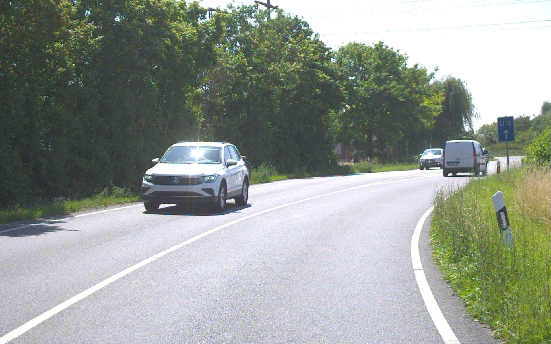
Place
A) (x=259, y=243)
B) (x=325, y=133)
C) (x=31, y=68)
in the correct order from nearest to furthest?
(x=259, y=243) → (x=31, y=68) → (x=325, y=133)

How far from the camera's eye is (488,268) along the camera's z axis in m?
9.53

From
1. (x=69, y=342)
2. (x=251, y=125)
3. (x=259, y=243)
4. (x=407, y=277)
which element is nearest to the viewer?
(x=69, y=342)

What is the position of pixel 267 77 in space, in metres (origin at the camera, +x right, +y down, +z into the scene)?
(-0.29, -4.45, 48.49)

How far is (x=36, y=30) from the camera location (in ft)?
74.4

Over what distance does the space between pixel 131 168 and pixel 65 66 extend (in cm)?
530

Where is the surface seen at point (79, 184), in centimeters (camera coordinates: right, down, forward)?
(-549, 44, 2774)

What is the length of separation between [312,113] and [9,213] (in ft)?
119

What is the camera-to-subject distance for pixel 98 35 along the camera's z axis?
27277 mm

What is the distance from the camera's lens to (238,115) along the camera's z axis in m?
44.2

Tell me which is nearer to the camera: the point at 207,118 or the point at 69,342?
the point at 69,342

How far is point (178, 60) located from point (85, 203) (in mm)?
9422

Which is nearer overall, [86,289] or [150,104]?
[86,289]

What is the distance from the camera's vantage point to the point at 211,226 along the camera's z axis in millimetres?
18726

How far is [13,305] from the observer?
956 centimetres

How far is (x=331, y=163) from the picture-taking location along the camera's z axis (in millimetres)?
56842

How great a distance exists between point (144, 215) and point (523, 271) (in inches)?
524

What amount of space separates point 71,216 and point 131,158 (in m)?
10.1

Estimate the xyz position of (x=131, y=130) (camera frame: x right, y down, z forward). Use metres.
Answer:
(-4.55, -1.22, 31.45)

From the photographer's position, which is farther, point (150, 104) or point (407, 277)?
point (150, 104)

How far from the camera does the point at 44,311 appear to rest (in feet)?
30.3

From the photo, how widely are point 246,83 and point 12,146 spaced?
22077 millimetres

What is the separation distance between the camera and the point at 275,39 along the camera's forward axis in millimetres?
52195
